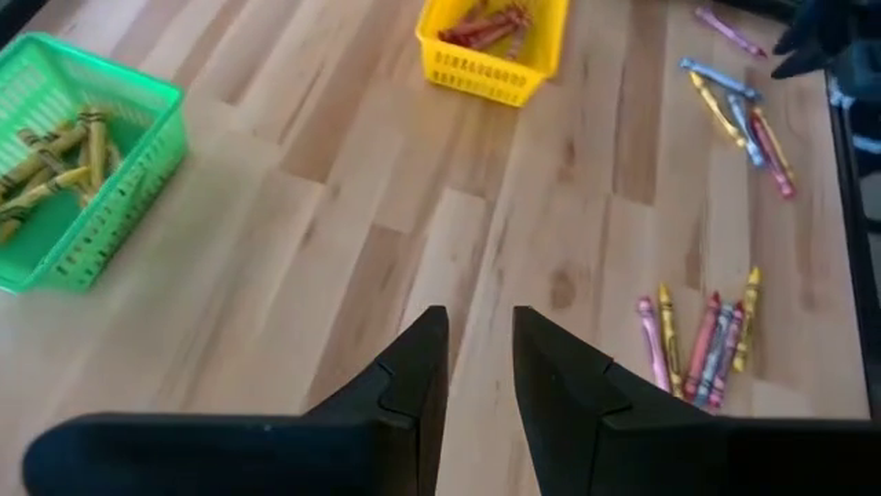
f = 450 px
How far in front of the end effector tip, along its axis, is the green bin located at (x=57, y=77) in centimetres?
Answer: 23.4 cm
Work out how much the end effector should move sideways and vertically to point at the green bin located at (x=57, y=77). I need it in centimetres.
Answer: Left 28.2 cm, up 6.4 cm
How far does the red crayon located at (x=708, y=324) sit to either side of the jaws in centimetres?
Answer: Right 19.3 cm
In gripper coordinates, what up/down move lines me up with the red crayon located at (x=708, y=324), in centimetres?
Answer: Down 11.4 cm
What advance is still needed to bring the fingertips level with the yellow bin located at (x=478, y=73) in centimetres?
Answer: 29.7 cm
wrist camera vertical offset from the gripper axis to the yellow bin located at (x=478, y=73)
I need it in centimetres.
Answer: Up 6.8 cm
